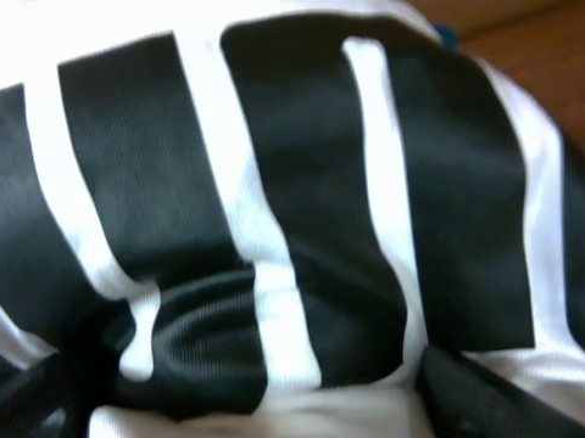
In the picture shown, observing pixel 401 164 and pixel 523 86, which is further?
pixel 523 86

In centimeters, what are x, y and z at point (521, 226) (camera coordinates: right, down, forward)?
(4.6, 0.2, 8.3)

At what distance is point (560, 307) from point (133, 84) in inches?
3.82

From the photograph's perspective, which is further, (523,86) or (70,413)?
(523,86)

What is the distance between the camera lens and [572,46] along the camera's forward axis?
232 millimetres

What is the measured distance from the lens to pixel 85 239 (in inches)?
2.86

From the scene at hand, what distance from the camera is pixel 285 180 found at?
0.249 ft

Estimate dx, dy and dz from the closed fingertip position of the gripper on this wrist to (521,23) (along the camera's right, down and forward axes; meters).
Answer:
(0.142, -0.151, 0.148)

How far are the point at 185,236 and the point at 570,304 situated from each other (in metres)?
0.080

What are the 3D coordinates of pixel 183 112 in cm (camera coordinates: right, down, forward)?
(-2.1, -2.0, 7.3)

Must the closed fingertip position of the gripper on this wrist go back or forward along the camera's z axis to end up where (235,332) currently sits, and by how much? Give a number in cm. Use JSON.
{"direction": "back", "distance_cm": 1.8}

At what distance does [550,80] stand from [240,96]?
220 millimetres

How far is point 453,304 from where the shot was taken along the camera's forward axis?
84 millimetres

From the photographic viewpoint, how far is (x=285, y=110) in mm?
75

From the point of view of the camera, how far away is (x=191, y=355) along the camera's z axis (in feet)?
0.249

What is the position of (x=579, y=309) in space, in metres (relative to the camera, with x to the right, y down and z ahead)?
(0.059, 0.019, 0.085)

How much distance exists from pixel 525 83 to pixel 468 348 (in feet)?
0.646

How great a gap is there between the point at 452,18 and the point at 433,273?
220 millimetres

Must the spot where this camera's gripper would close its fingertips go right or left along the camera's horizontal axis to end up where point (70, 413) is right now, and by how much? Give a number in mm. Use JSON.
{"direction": "left", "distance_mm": 39}

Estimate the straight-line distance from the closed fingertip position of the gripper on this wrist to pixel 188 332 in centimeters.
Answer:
2.6

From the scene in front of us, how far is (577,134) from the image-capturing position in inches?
8.26

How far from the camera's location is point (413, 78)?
0.079 m

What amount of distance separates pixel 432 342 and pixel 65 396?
0.077 meters

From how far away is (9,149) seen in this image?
2.84 inches

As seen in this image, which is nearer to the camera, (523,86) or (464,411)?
(464,411)
